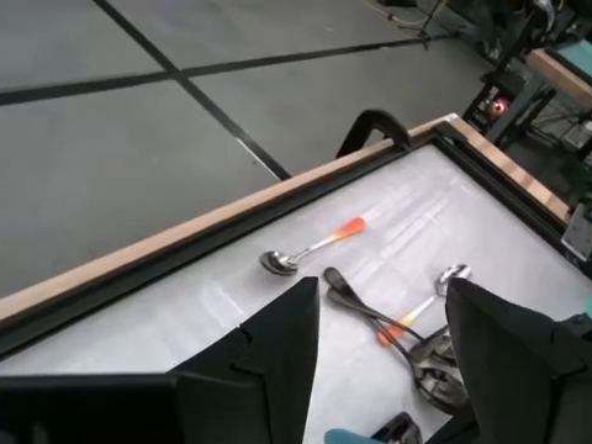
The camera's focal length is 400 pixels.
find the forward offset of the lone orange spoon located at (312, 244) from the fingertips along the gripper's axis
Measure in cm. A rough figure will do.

31 centimeters

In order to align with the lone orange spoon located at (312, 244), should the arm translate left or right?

left

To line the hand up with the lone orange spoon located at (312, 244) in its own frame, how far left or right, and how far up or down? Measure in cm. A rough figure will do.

left by 5 centimeters; down by 12 centimeters

